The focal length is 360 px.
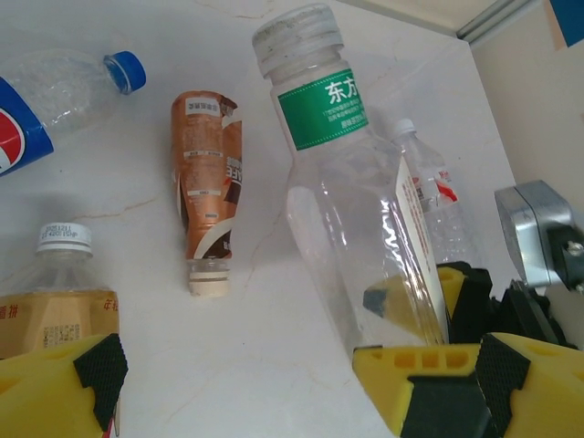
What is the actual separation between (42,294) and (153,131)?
17.1 centimetres

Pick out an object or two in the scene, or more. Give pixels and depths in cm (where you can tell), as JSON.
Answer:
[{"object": "blue-capped bottle", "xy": [73, 81], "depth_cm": 25.6}, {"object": "clear plastic bottle", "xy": [339, 192]}, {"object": "tan-label bottle", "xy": [56, 310], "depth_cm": 19.8}, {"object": "brown-label bottle", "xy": [208, 192], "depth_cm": 27.9}]

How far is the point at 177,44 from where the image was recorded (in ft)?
1.17

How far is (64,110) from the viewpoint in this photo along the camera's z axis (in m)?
0.25

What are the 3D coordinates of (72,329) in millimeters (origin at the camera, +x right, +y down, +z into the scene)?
(-124, 63, 200)

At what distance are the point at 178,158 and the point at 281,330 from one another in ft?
0.59

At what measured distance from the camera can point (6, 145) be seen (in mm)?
220

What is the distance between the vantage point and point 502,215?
17.5 centimetres

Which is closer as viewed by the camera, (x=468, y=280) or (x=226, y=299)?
(x=468, y=280)

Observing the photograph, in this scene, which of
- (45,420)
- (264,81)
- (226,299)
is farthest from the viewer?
(264,81)

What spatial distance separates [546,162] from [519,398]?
0.72 meters

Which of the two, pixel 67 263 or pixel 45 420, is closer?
pixel 45 420

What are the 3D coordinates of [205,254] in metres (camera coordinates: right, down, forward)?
(-0.068, 0.028, 0.280)

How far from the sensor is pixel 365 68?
0.50 metres

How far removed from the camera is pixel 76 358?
7.7 cm

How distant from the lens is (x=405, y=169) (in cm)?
17.0

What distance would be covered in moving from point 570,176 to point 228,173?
633mm

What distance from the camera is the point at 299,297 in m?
0.35
